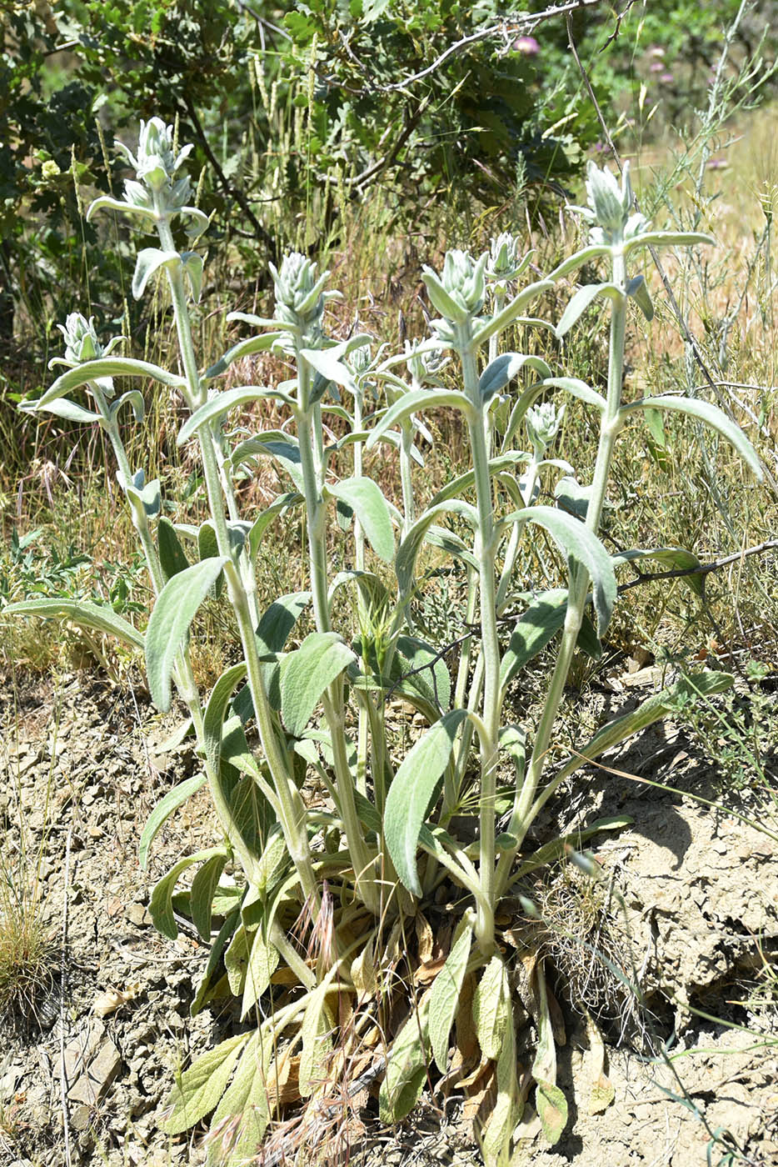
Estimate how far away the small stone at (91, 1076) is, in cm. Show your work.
Opposite edges: (114, 1043), (71, 1101)
True size ≈ 15.2 cm
Size in pixels = sqrt((114 - 71)^2 + (1101 - 1043)^2) = 72 px
Focal length ≈ 980 px
Depth = focal length * true size / size in pixels = 980 * 15.2 / 72 = 206.9 cm
